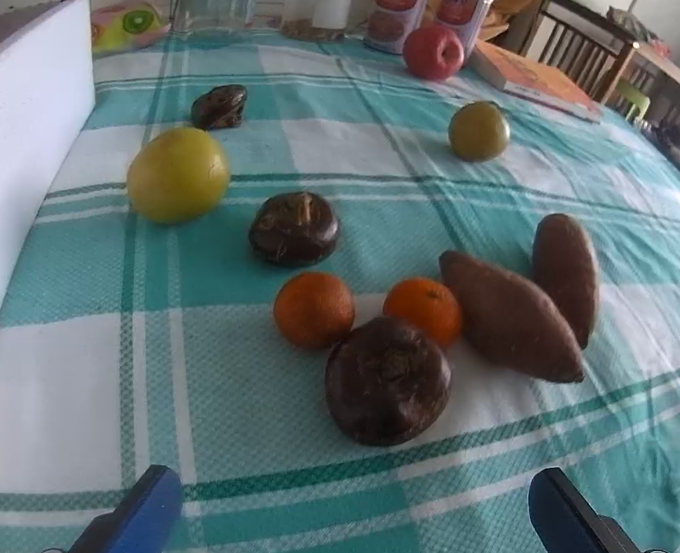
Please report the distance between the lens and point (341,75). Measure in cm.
Its depth is about 39.8 centimetres.
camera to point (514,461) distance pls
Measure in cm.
That's 15.9 centimetres.
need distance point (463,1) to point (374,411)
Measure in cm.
~54.2 centimetres
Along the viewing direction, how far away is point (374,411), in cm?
Estimated at 14.1 centimetres.
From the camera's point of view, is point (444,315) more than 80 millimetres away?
yes
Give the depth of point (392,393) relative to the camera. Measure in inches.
It's roughly 5.6 inches from the lens.
